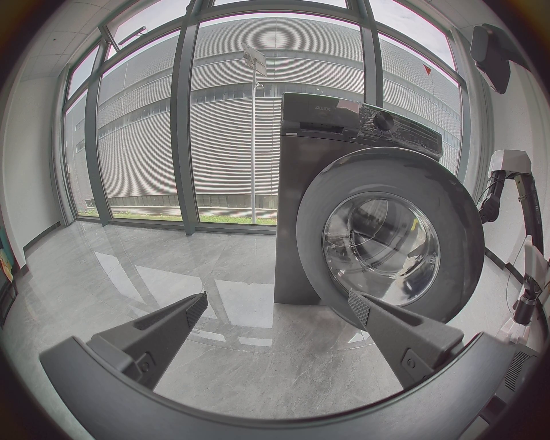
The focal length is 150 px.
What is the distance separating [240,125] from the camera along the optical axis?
1012mm

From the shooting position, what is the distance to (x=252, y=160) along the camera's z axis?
3.687 feet

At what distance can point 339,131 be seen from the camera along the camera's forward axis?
34.9 cm

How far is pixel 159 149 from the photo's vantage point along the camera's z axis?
1071mm

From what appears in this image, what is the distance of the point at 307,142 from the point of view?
0.373 metres

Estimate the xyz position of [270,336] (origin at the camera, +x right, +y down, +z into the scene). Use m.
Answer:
(-0.019, 0.493, 0.529)

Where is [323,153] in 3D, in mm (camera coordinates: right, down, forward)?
(136, -184, 383)

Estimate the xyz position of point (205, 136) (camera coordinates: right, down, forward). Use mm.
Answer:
(-559, -677, 1046)

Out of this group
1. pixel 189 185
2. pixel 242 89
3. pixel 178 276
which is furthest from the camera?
pixel 189 185

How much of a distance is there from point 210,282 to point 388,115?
1.077 meters

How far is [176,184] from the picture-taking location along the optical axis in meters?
1.059

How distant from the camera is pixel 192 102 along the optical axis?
921 mm

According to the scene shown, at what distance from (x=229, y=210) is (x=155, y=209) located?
869mm

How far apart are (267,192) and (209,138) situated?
65.0 centimetres

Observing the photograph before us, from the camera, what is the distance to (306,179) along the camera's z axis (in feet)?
1.375

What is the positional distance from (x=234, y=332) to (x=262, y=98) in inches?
56.82

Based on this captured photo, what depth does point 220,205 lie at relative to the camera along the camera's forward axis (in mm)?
1304

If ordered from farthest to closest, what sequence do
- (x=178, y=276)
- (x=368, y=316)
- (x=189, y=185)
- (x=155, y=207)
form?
(x=155, y=207) → (x=189, y=185) → (x=178, y=276) → (x=368, y=316)

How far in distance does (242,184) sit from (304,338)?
1128 millimetres

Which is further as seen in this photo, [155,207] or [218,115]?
[155,207]

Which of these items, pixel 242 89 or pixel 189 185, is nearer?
pixel 242 89

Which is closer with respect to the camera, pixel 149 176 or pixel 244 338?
pixel 244 338

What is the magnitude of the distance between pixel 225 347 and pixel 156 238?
119.1 cm
